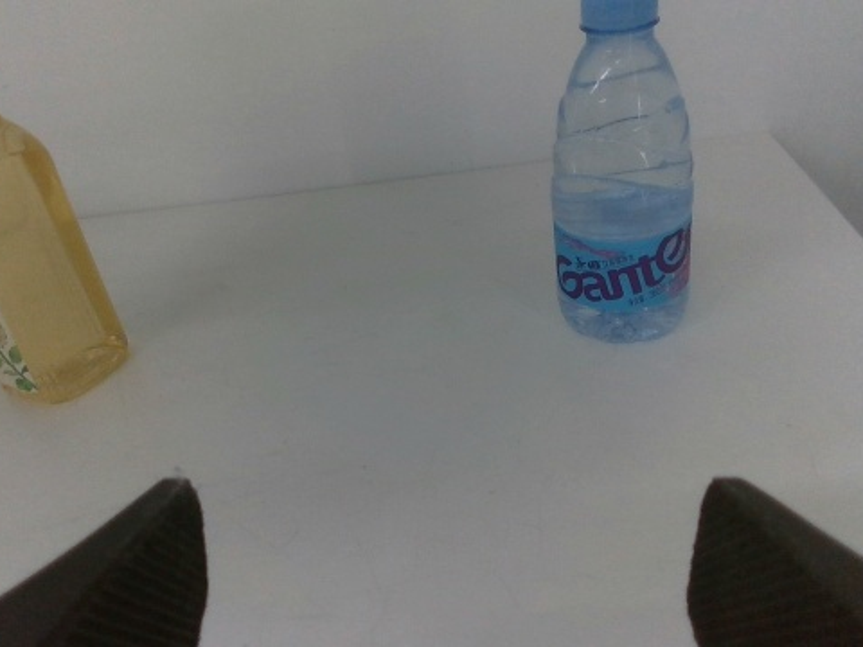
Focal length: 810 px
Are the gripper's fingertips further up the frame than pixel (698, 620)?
yes
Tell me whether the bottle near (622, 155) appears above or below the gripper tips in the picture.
above
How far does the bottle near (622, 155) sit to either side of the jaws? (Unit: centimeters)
right: 8.9 cm
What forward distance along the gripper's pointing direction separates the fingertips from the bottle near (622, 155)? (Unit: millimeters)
263 mm
